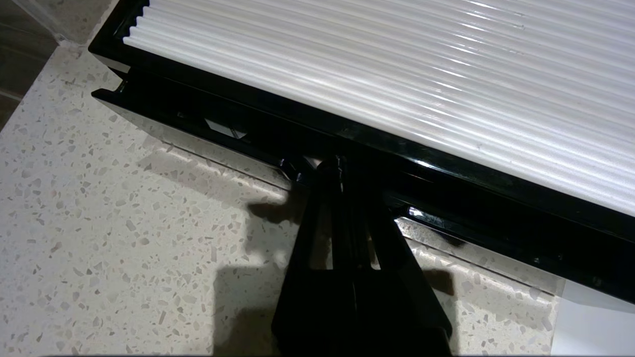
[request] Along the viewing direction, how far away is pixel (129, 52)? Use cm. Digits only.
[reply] 12.1
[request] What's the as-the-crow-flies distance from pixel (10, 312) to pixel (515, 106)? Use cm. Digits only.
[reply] 24.5
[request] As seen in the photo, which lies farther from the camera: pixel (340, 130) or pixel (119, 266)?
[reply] pixel (119, 266)
